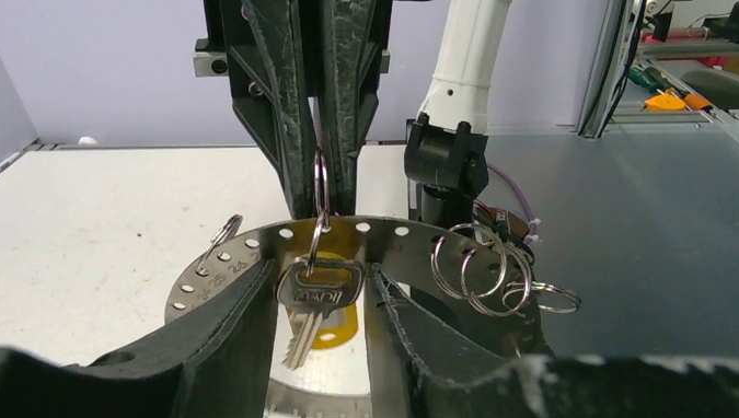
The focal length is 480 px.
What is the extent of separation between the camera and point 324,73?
14.5 cm

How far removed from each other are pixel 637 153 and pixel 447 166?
1.385 ft

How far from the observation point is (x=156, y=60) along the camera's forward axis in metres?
0.808

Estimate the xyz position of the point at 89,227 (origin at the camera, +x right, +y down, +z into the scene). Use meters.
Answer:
(-0.397, 0.026, 0.642)

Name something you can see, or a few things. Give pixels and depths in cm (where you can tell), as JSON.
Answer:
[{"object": "silver small ring", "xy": [320, 180]}, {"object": "silver key", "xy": [316, 298], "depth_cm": 13.8}]

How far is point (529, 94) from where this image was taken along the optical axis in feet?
2.670

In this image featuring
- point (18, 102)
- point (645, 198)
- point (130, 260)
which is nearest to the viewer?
point (130, 260)

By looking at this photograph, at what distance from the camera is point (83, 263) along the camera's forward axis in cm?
57.9

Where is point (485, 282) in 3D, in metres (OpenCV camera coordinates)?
(0.034, 0.022, 0.141)

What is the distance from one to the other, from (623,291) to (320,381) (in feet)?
1.106

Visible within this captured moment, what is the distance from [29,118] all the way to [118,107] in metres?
0.204

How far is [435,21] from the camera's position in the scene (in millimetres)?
754

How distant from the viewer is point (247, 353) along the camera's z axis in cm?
9.6

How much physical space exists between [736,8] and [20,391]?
1.539 metres

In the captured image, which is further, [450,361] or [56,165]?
[56,165]

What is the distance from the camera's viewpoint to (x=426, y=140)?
0.512 m

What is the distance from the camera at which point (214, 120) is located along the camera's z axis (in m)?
0.868

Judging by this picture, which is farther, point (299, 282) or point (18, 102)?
point (18, 102)
